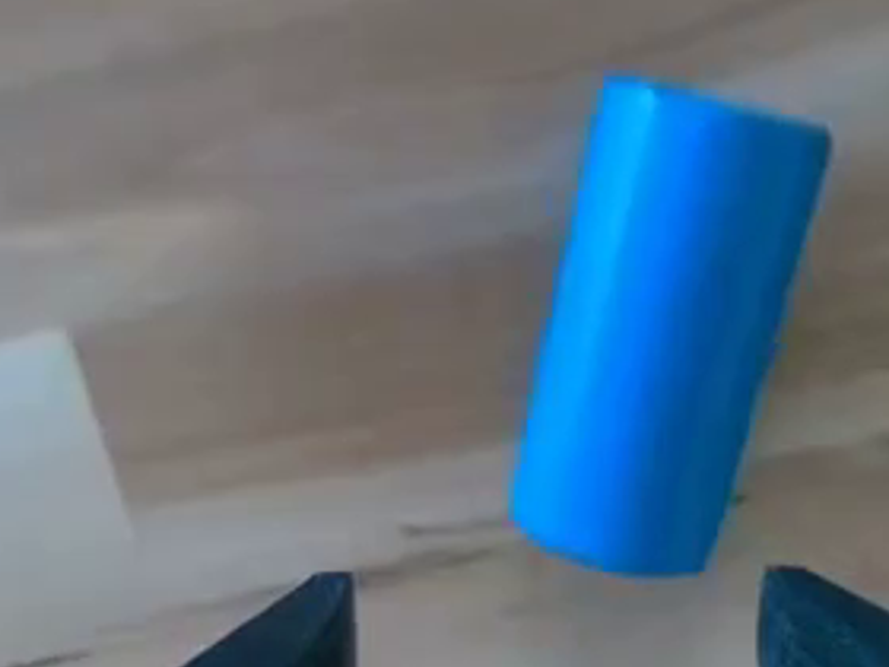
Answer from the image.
[request] Quick check: width of the blue cylinder? In m, please.
[reply] approximately 0.030 m
[request] What is the depth value of the blue cylinder? In m, please.
[reply] approximately 0.132 m
[request] In the real world, how long is the blue cylinder? In m, please.
[reply] approximately 0.062 m
